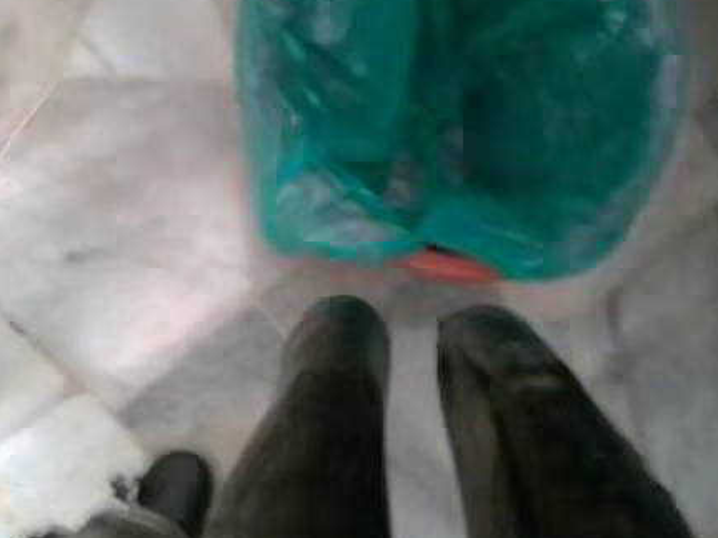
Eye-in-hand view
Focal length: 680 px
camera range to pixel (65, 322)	59.8cm
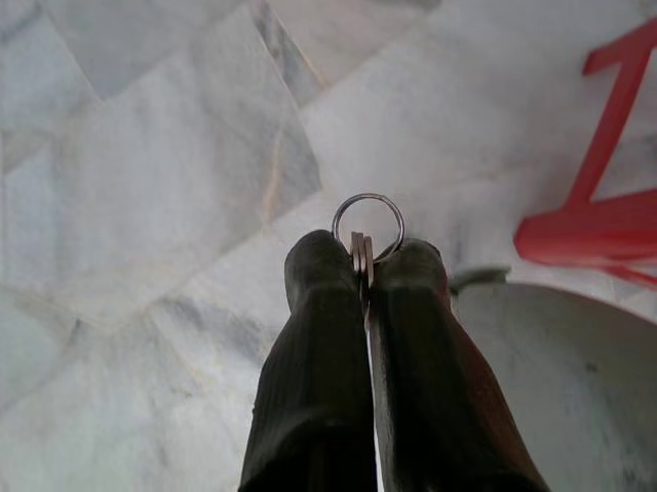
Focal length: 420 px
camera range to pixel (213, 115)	64.4cm
